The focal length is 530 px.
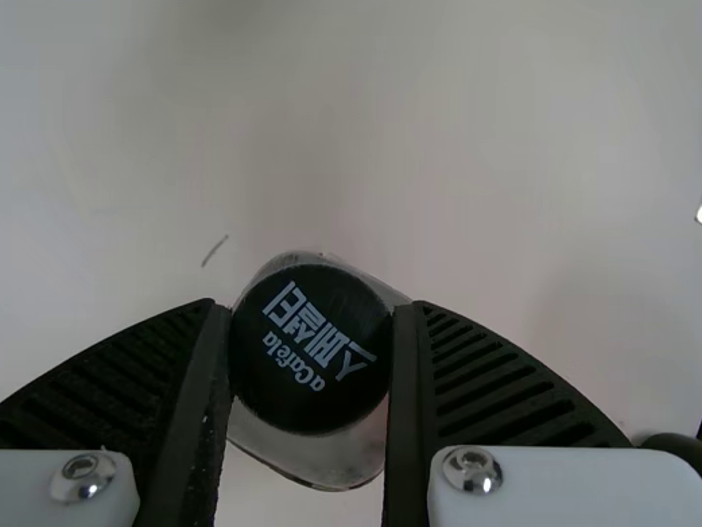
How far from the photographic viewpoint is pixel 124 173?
1.017 feet

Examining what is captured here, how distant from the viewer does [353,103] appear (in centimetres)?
32.1

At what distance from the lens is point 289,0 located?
0.339 m

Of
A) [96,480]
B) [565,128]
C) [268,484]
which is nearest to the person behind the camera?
[96,480]

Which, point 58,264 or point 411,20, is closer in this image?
point 58,264

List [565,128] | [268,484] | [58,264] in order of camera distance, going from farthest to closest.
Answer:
1. [565,128]
2. [58,264]
3. [268,484]

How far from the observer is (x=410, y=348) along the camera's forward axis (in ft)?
0.353

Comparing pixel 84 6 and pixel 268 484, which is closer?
pixel 268 484

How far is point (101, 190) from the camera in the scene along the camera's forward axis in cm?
30.7

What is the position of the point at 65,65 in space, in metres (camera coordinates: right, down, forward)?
(-0.179, -0.124, 0.327)

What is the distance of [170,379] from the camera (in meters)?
0.096

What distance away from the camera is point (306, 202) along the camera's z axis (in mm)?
306

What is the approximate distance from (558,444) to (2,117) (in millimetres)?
361

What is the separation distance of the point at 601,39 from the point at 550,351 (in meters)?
0.203

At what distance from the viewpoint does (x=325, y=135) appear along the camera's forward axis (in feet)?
1.038

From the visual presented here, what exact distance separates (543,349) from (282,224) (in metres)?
0.161

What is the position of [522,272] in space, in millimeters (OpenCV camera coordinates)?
(96, 5, 296)

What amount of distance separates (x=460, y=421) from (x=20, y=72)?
360mm

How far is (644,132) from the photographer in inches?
12.51

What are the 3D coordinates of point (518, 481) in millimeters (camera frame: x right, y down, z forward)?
(21, 28, 66)

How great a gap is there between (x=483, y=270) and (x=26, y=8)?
333mm

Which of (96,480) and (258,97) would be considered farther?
(258,97)

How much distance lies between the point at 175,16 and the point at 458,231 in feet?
0.743
